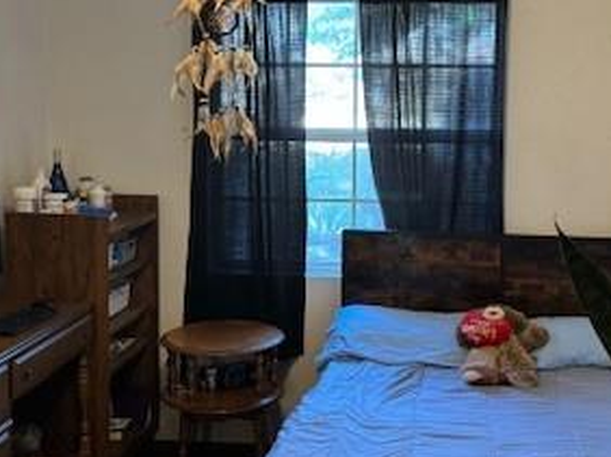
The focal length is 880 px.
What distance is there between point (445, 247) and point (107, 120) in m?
1.66

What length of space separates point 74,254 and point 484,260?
1.69 metres

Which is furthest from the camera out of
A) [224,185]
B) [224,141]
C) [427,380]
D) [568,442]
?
[224,185]

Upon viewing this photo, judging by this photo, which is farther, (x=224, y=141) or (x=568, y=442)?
(x=568, y=442)

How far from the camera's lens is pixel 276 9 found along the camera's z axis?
3.78 meters

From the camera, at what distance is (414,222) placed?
382 cm

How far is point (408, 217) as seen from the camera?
3.83 metres

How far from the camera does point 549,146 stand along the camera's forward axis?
376 centimetres

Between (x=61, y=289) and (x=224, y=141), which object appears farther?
(x=61, y=289)

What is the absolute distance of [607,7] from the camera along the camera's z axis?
362cm

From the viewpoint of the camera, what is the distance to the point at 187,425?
145 inches

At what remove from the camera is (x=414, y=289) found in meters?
3.82

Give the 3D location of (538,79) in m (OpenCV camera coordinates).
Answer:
(1.01, -0.65, 3.72)

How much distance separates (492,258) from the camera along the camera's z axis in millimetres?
3759

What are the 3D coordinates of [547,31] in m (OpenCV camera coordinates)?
(1.04, -0.85, 3.67)

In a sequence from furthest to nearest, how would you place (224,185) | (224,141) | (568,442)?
(224,185)
(568,442)
(224,141)

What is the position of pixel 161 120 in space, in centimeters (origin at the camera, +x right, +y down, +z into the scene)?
(-65, -50, 402)

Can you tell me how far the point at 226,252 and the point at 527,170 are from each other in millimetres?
1393

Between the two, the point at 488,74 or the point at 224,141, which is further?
the point at 488,74

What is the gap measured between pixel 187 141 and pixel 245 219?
45cm

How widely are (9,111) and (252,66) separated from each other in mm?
1952

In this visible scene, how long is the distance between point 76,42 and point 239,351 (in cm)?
165

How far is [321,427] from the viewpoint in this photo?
285cm
